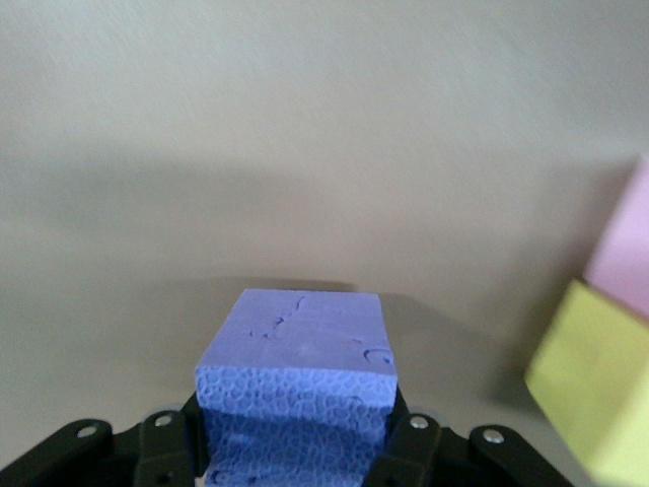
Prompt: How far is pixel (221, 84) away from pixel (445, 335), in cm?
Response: 16 centimetres

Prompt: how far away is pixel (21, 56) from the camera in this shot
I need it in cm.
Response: 17 centimetres

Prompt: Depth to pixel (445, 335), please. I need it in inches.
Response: 8 inches

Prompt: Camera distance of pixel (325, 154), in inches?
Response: 7 inches

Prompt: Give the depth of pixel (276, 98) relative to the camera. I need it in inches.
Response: 7 inches

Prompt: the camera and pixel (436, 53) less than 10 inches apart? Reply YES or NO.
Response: YES

